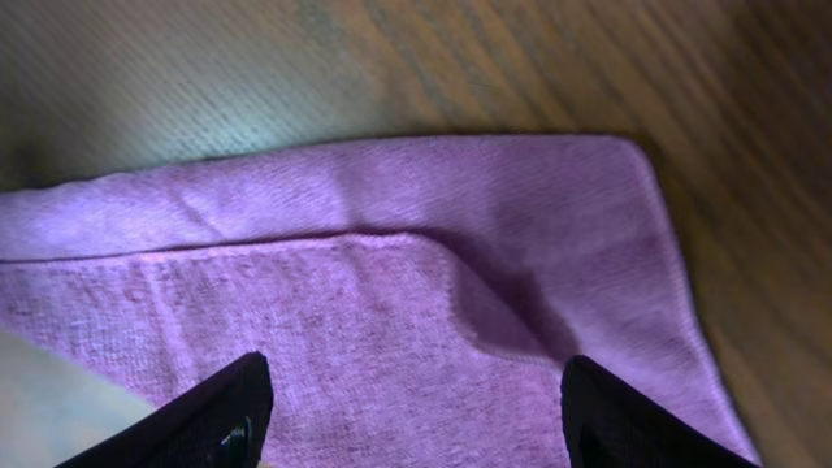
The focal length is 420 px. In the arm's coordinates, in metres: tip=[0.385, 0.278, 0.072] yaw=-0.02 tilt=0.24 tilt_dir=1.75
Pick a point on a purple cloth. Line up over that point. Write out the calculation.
Purple cloth: pixel (420, 264)
Spot straight below the gripper: (421, 284)
Error right in the picture ≈ -0.001 m
Error up in the picture ≈ 0.009 m
Picture right, in the arm's axes = (cos(yaw), sin(yaw)) = (cos(-0.02), sin(-0.02)) = (1.000, -0.020)
Picture up, in the arm's axes = (-sin(yaw), cos(yaw)) = (0.020, 1.000)
Move = error right × picture right + error up × picture up = -0.001 × (1.000, -0.020) + 0.009 × (0.020, 1.000) = (-0.001, 0.009) m
Goal = tip + move = (0.385, 0.278) + (-0.001, 0.009) = (0.384, 0.287) m
Length of the move = √((-0.001)² + 0.009²) = 0.009 m
Lined up before the move (within 0.02 m)? 0.009 < 0.02, so yes
